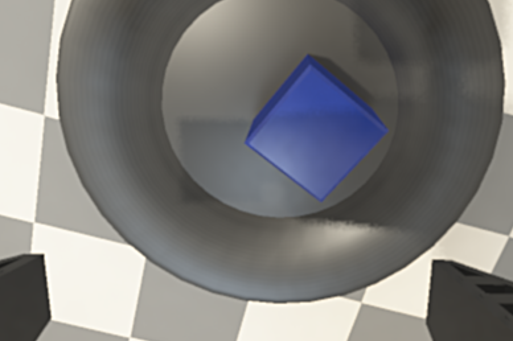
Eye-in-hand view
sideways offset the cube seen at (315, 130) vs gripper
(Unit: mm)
right: 21
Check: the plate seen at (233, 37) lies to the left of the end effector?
Yes
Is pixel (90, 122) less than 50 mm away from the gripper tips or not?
No
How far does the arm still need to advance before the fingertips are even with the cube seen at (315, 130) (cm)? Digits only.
6.0
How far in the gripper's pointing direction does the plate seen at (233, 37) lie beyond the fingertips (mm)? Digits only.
95
